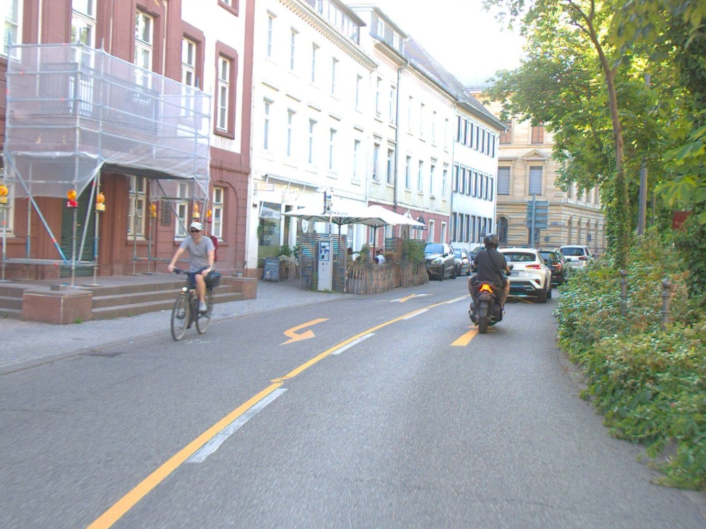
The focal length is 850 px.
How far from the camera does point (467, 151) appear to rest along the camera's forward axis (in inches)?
2526

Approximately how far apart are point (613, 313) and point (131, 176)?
13.0 m

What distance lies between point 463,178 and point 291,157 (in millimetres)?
32077

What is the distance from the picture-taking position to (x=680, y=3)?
5158 millimetres

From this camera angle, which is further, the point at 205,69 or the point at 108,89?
the point at 205,69

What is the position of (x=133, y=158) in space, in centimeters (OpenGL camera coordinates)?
(-464, 213, -1788)

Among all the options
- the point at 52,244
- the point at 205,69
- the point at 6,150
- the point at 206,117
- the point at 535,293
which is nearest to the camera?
the point at 6,150

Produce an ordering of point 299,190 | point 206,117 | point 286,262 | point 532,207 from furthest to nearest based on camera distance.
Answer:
point 532,207 > point 299,190 > point 286,262 > point 206,117

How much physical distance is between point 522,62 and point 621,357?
59.9ft

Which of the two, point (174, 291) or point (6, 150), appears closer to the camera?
point (6, 150)

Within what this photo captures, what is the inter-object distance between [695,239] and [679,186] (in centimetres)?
455

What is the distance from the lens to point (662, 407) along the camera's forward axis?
6.89 metres

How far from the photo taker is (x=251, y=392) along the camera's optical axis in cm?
895

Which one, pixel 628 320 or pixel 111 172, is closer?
pixel 628 320

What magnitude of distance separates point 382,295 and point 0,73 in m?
13.6

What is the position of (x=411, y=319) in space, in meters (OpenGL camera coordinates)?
(1.22, -1.09, -17.62)

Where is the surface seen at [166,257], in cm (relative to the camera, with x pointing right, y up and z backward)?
(-511, 18, -2327)

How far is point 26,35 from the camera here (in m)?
17.5

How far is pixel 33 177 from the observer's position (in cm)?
1709

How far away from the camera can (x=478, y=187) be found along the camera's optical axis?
67.4 meters

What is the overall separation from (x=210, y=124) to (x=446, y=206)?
3508cm

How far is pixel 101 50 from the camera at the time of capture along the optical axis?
65.6ft

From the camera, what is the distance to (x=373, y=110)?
145 feet
